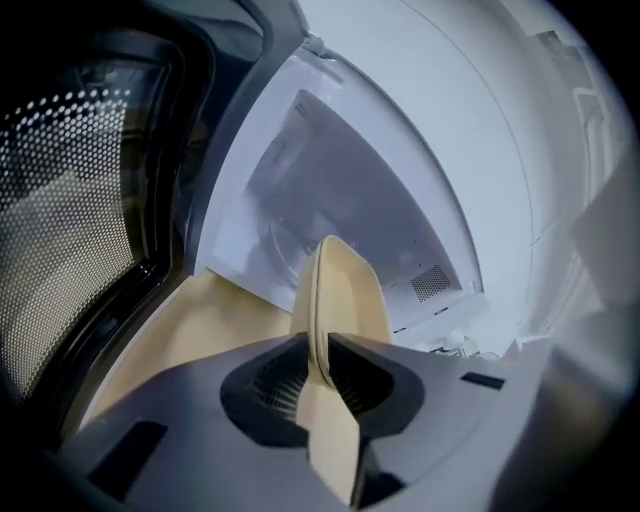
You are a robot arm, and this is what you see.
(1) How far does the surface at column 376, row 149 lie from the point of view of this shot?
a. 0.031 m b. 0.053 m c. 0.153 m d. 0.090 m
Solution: d
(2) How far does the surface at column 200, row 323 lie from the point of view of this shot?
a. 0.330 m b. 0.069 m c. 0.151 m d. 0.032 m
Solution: c
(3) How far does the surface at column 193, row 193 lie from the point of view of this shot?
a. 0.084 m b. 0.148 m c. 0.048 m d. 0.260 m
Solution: a
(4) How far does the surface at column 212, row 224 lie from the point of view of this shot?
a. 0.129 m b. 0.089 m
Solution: a
